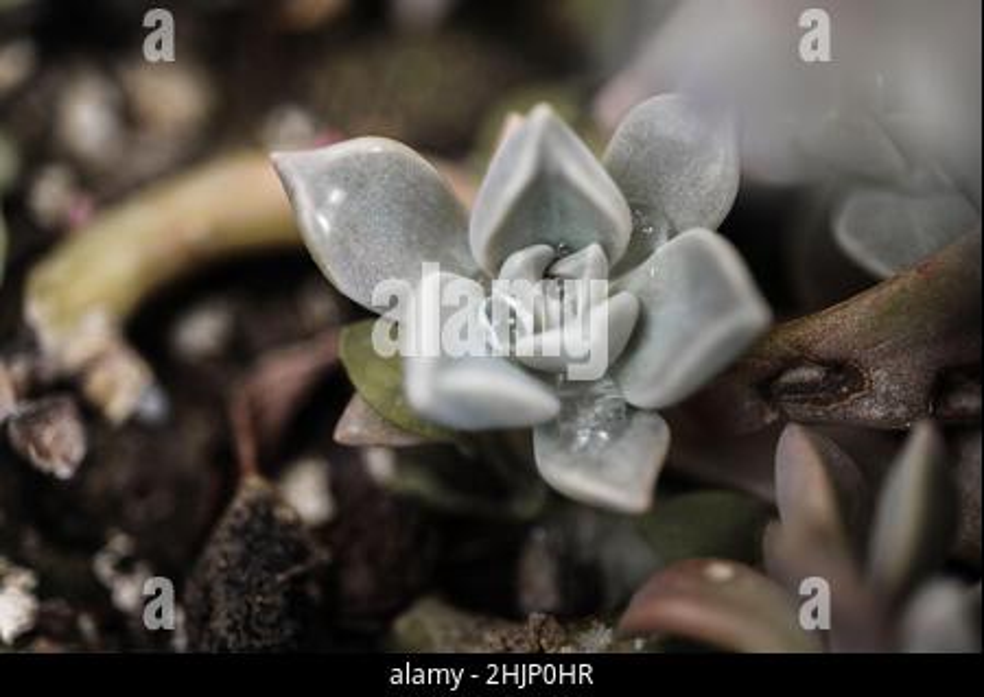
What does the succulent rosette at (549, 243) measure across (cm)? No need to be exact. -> 5 centimetres.
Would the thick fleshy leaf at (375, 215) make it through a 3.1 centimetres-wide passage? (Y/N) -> Y.
